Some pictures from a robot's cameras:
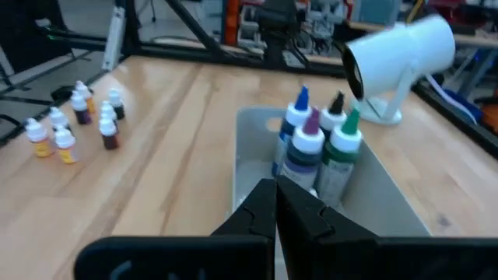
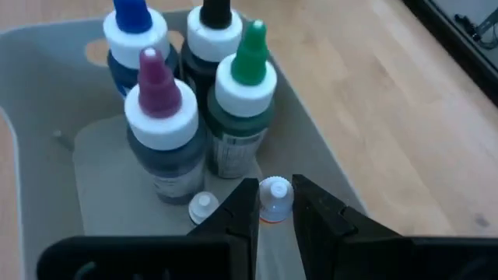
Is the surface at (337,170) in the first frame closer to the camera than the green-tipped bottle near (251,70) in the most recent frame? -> nope
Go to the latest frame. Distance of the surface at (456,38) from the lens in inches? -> around 12.4 inches
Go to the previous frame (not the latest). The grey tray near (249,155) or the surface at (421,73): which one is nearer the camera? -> the grey tray near (249,155)
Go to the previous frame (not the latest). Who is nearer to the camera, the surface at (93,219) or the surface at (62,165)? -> the surface at (93,219)
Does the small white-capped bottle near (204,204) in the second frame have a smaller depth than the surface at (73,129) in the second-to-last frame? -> yep
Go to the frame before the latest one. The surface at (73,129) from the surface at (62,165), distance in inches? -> around 3.2 inches
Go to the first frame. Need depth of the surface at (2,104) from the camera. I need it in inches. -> around 68.0 inches
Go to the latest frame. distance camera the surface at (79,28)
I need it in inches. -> around 5.1 inches
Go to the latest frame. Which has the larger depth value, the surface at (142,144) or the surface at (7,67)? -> the surface at (7,67)
